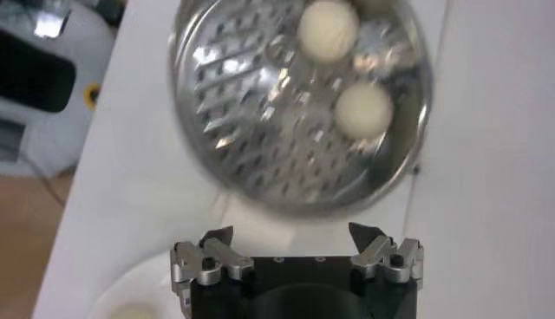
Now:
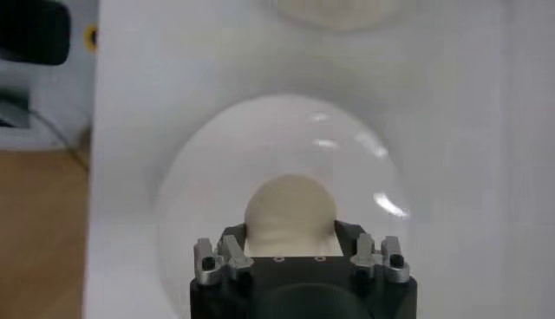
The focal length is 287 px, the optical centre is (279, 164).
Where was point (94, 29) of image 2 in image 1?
[95, 89]
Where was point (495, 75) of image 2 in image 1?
[392, 237]
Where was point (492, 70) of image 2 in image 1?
[390, 233]
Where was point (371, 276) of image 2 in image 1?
on the gripper
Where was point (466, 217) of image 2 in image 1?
out of view
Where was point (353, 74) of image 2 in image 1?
hidden
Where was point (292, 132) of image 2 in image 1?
hidden
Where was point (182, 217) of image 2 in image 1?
out of view
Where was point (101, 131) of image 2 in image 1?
[58, 253]
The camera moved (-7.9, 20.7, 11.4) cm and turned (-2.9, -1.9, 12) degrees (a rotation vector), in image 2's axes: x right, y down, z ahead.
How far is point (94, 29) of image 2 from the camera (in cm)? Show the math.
In image 1: (95, 89)
Lens distortion: small
With the camera's turn undone = (95, 89) rotated by (2.9, 1.9, -12) degrees = (93, 114)
Disparity in y = 114 - 29 = 85 px
Pixels from centre = 114 - 164 = -50 px
Depth = (focal length * move down - pixels from centre * move ahead) / disparity = (287 * 20.7 - (-50) * 11.4) / 85 = (5940.9 - (-570)) / 85 = 6510.9 / 85 = 76.6 cm
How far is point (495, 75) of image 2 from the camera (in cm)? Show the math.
In image 1: (392, 237)
Lens distortion: small
With the camera's turn undone = (392, 237) rotated by (2.9, 1.9, -12) degrees = (413, 197)
Disparity in y = 197 - 75 = 122 px
Pixels from centre = 197 - 164 = 33 px
Depth = (focal length * move down - pixels from centre * move ahead) / disparity = (287 * 20.7 - 33 * 11.4) / 122 = (5940.9 - 376.2) / 122 = 5564.7 / 122 = 45.6 cm
